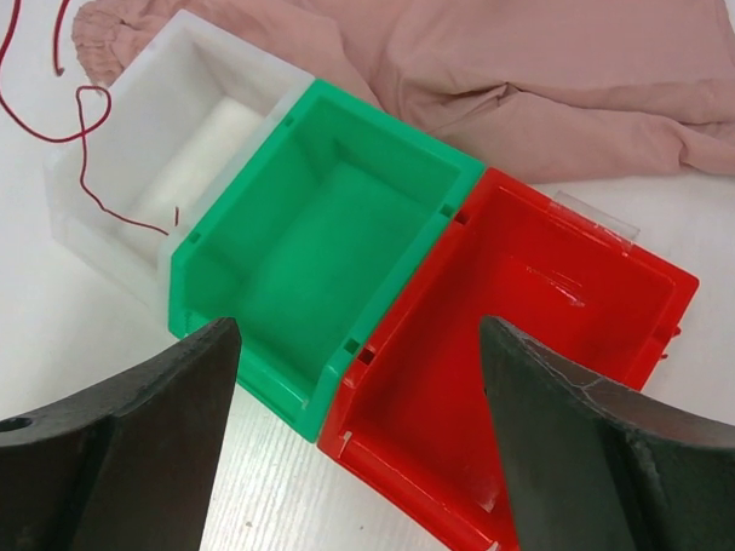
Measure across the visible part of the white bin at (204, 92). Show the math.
Physical size ~ 18.3 cm
Edges: (90, 264), (233, 35)
Size in the image = sqrt((233 - 90)**2 + (264 - 35)**2) = 270 px
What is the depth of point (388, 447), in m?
0.288
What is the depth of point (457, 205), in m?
0.283
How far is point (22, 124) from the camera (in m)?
0.449
